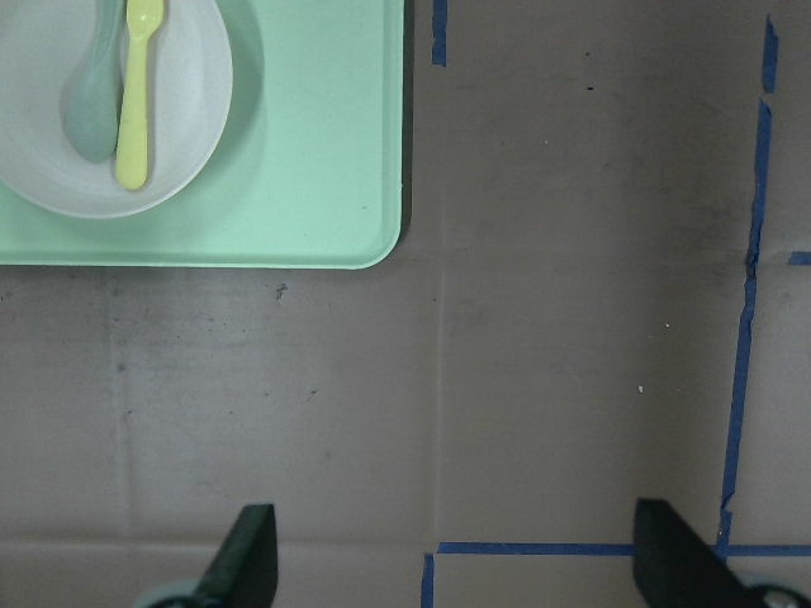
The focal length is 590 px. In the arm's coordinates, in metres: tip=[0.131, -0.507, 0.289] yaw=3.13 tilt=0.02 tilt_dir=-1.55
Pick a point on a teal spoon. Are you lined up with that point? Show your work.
Teal spoon: pixel (91, 117)
Going straight down, the gripper lands at: (427, 349)
Error right in the picture ≈ -0.234 m
Error up in the picture ≈ 0.175 m
Picture right, in the arm's axes = (cos(yaw), sin(yaw)) = (cos(3.13), sin(3.13)) = (-1.000, 0.012)
Picture up, in the arm's axes = (-sin(yaw), cos(yaw)) = (-0.012, -1.000)
Move = error right × picture right + error up × picture up = -0.234 × (-1.000, 0.012) + 0.175 × (-0.012, -1.000) = (0.232, -0.178) m
New position = tip + move = (0.131, -0.507) + (0.232, -0.178) = (0.363, -0.685) m
Distance to move = √(0.232² + (-0.178)²) = 0.292 m
Lined up (within 0.02 m)? 0.292 ≥ 0.02, so no
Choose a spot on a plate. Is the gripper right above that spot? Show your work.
Plate: pixel (46, 34)
Going straight down, the gripper lands at: (427, 349)
Error right in the picture ≈ -0.262 m
Error up in the picture ≈ 0.233 m
Picture right, in the arm's axes = (cos(yaw), sin(yaw)) = (cos(3.13), sin(3.13)) = (-1.000, 0.012)
Picture up, in the arm's axes = (-sin(yaw), cos(yaw)) = (-0.012, -1.000)
Move = error right × picture right + error up × picture up = -0.262 × (-1.000, 0.012) + 0.233 × (-0.012, -1.000) = (0.259, -0.236) m
New position = tip + move = (0.131, -0.507) + (0.259, -0.236) = (0.390, -0.743) m
Distance to move = √(0.259² + (-0.236)²) = 0.350 m
Lined up (within 0.02 m)? 0.350 ≥ 0.02, so no
